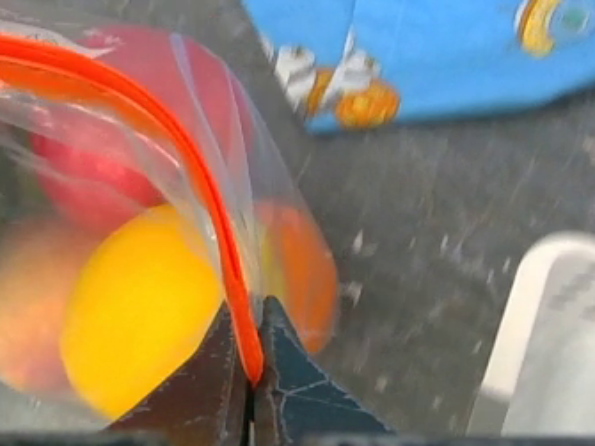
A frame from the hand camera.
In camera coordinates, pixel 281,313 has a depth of 13 centimeters.
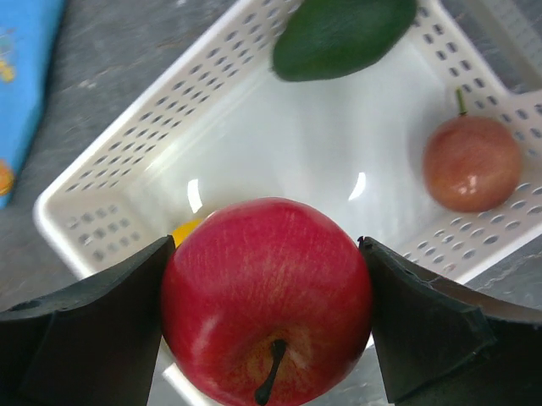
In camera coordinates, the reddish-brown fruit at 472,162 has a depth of 20 centimeters.
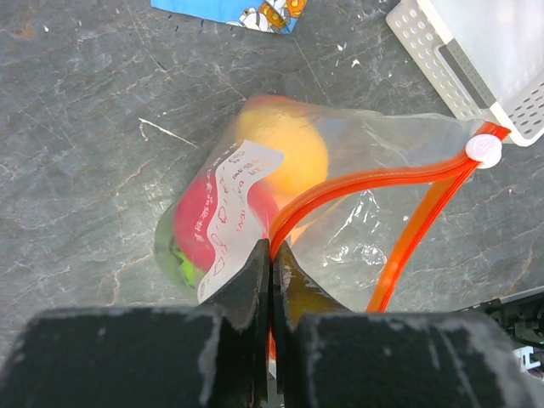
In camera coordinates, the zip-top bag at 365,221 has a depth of 41 centimeters.
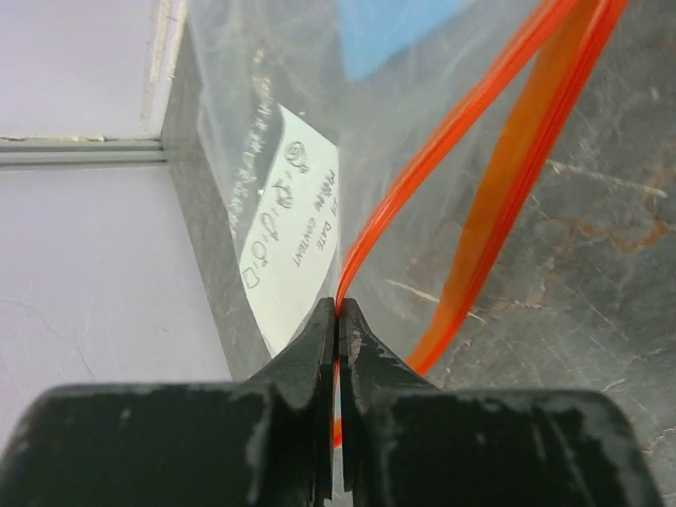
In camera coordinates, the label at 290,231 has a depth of 33 centimeters.
